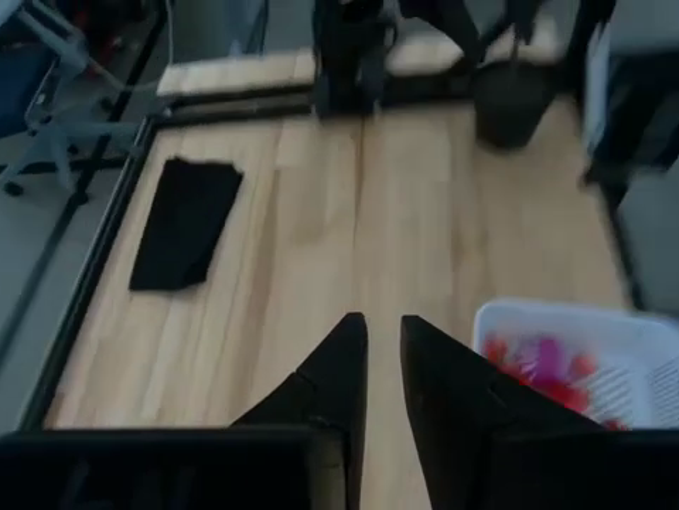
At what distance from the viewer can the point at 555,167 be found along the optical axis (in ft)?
2.165

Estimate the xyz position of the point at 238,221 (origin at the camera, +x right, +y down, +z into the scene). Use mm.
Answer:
(-157, -51, 710)

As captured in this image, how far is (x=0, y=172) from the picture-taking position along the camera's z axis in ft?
7.690

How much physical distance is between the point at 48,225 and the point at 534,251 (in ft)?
7.116

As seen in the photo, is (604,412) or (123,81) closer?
(604,412)

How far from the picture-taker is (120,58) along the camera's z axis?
2736 mm

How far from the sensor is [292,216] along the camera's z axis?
696 mm

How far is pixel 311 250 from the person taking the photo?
65.6 centimetres

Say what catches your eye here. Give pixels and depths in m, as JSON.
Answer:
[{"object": "tupperware", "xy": [658, 381], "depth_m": 0.465}]

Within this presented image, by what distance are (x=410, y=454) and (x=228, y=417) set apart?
0.721 ft

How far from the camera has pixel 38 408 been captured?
584 mm

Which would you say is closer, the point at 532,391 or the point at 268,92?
the point at 532,391

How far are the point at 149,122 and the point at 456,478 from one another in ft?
3.009

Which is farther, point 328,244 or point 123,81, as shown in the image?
point 123,81

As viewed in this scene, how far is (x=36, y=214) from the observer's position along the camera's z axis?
2.131 metres

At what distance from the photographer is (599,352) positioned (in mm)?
501

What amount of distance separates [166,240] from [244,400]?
28.1 centimetres

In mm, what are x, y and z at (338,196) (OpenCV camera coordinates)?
(-1, -89, 701)
